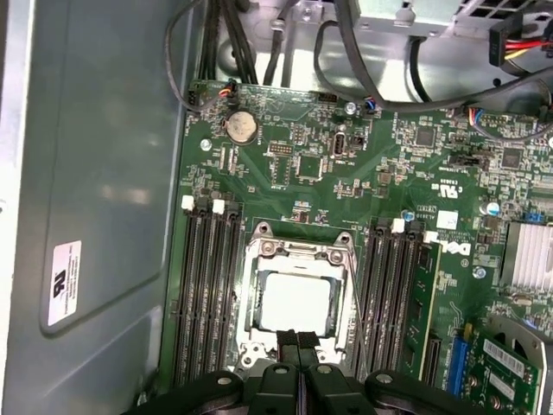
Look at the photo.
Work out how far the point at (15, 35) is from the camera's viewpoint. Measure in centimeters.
I'd say 8.8 centimeters.

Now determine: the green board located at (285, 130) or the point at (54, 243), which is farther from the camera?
I'd go with the green board located at (285, 130).

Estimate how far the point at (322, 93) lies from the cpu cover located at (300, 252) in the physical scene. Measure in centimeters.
~10.6 centimeters

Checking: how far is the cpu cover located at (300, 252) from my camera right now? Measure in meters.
Estimated at 0.229 meters.

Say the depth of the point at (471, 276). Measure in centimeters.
The point at (471, 276) sits about 23.0 centimeters away.

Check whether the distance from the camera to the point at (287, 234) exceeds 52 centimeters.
no

